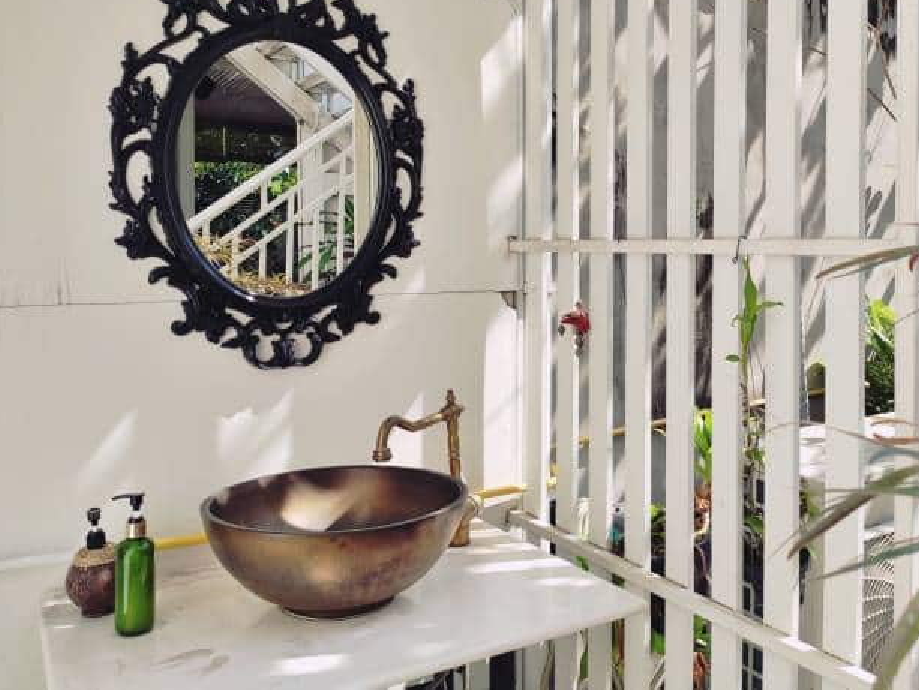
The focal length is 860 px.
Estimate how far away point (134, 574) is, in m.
1.449
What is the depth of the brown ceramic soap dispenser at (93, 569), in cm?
151.7
